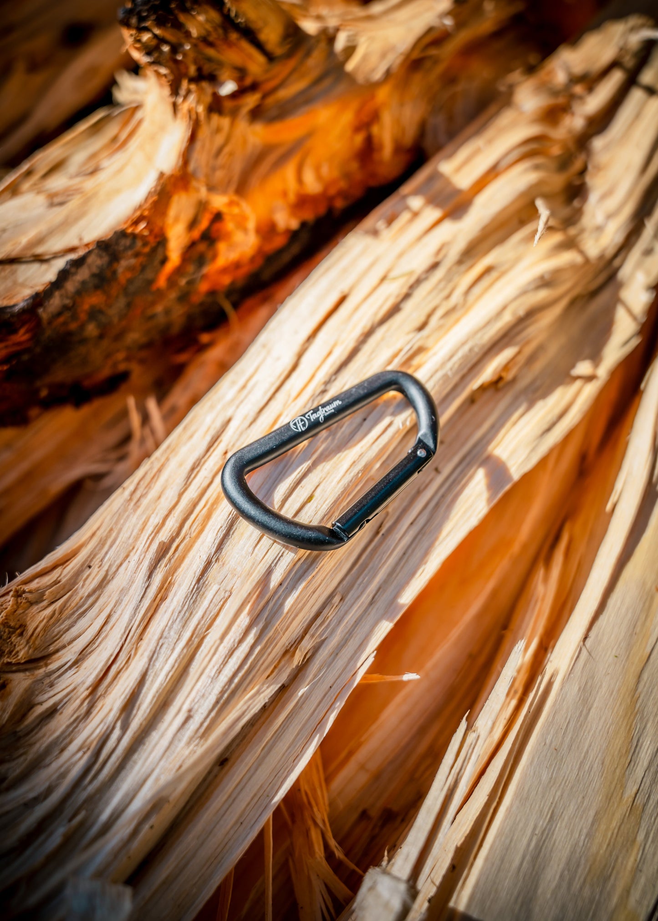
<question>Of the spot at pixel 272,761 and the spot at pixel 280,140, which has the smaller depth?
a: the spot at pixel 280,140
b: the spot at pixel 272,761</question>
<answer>b</answer>
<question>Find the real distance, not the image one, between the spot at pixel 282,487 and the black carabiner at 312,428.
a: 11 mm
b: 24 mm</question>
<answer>b</answer>
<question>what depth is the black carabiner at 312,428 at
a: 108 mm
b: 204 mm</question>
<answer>b</answer>
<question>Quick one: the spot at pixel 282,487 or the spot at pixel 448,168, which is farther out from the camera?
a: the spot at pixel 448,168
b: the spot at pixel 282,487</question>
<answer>a</answer>
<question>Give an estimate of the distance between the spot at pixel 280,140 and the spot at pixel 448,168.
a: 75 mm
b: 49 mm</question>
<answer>a</answer>
